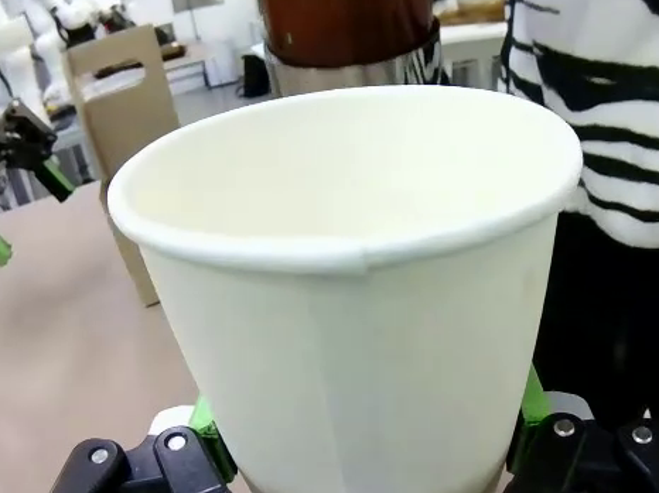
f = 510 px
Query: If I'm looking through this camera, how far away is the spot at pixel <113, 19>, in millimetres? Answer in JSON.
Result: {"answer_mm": 1898}
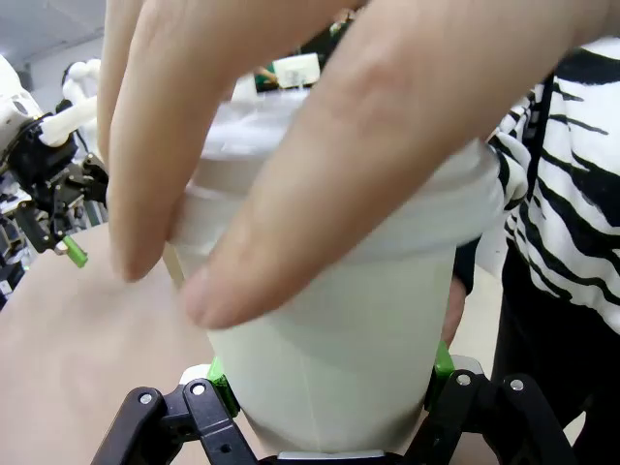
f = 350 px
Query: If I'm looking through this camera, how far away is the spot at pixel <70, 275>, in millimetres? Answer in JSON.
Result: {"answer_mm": 522}
